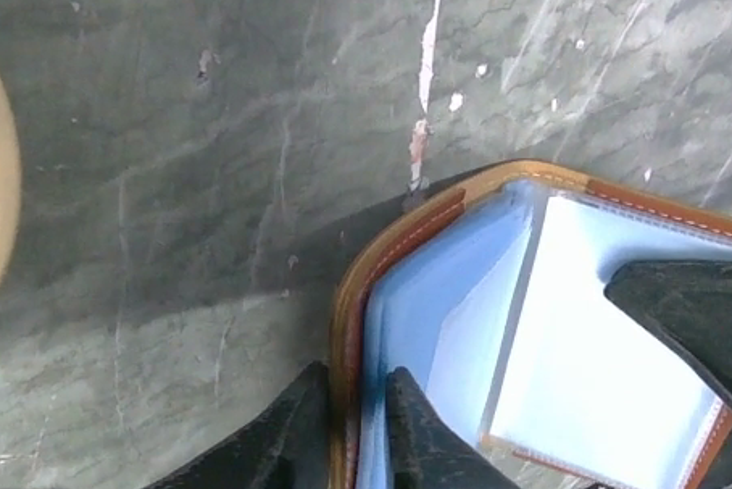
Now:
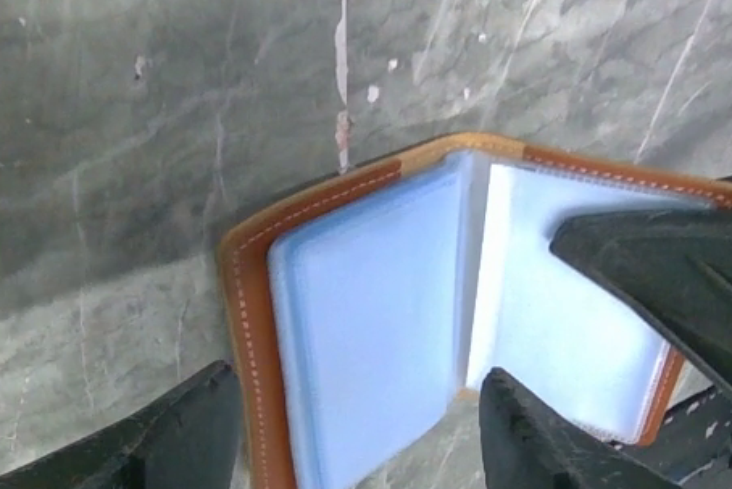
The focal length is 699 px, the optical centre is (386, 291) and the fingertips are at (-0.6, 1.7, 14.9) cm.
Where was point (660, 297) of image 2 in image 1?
[721, 355]
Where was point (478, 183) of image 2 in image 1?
[536, 218]
